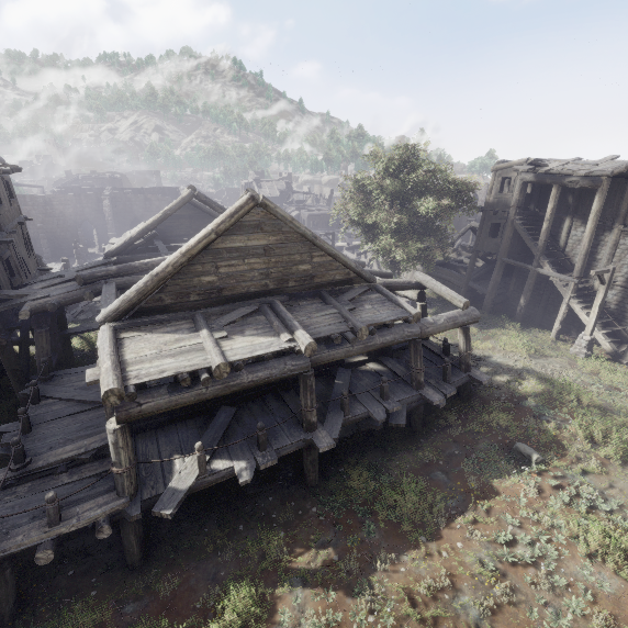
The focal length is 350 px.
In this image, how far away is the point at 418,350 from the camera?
1147cm

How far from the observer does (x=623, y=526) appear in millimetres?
7934

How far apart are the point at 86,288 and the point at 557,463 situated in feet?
52.1

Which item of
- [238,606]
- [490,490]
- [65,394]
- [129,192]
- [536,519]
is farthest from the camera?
[129,192]

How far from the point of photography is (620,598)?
6.74m

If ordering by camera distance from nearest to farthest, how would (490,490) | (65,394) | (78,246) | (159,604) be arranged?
(159,604) < (490,490) < (65,394) < (78,246)

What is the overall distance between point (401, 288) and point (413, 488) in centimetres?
701

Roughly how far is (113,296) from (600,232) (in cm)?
2419

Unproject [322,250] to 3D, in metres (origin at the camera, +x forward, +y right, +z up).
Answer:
(11.32, 0.27, 2.05)

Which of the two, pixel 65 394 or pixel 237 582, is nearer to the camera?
pixel 237 582

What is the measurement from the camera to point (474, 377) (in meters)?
12.7

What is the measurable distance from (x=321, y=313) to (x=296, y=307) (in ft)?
2.64

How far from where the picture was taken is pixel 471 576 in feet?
24.8

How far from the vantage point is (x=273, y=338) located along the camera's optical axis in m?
9.32

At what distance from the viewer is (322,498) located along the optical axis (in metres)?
9.88

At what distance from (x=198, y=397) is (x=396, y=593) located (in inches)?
231

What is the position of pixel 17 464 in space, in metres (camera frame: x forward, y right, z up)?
(8.66, -7.17, -3.64)

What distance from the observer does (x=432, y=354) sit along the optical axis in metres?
14.2

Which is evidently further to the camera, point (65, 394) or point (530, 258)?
point (530, 258)

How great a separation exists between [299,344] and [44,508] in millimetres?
6567

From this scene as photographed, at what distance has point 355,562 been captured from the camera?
793 centimetres

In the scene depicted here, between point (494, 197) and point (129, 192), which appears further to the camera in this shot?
point (129, 192)

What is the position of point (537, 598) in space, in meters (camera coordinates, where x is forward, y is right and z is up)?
(6.94, 4.37, -5.56)
